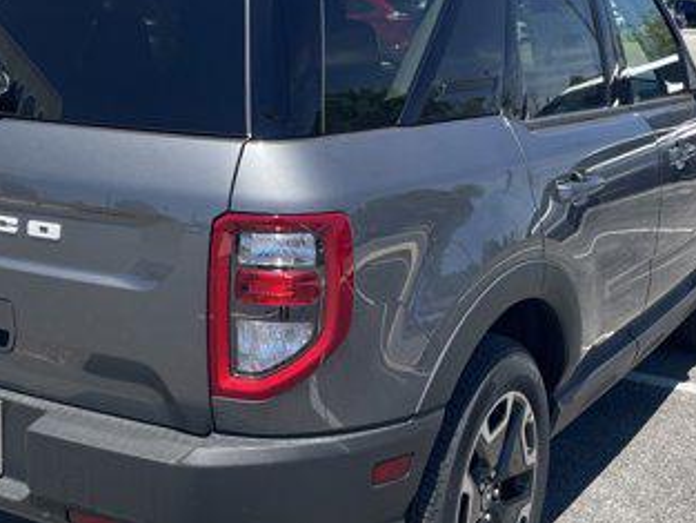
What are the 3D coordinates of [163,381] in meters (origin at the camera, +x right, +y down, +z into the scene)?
(-0.38, 0.25, 2.31)

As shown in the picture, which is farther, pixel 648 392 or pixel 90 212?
pixel 648 392

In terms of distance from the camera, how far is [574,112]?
3.43 m

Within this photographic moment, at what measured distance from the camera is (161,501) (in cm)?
226

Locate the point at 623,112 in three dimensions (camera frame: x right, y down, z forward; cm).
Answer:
(90, -49, 381)

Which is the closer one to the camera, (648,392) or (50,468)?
(50,468)

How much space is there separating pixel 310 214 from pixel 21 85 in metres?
0.79

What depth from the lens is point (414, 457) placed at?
2.51m

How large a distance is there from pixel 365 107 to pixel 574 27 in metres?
1.34

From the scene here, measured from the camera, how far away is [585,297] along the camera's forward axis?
3347 mm

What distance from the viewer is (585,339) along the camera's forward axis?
3.42 m

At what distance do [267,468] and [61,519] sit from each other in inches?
20.2

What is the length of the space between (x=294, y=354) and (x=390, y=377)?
9.9 inches

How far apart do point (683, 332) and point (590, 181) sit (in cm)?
227

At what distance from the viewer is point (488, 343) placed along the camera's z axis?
2834mm

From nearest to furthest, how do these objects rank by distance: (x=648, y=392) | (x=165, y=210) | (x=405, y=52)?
(x=165, y=210)
(x=405, y=52)
(x=648, y=392)

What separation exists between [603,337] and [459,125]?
3.79ft

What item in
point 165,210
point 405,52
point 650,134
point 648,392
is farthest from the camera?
point 648,392

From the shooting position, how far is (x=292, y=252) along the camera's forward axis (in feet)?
7.27

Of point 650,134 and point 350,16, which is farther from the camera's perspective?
point 650,134

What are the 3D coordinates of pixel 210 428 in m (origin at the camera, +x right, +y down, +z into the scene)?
(-0.28, 0.34, 2.30)

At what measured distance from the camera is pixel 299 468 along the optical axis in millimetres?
2285

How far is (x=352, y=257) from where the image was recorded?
7.49 ft
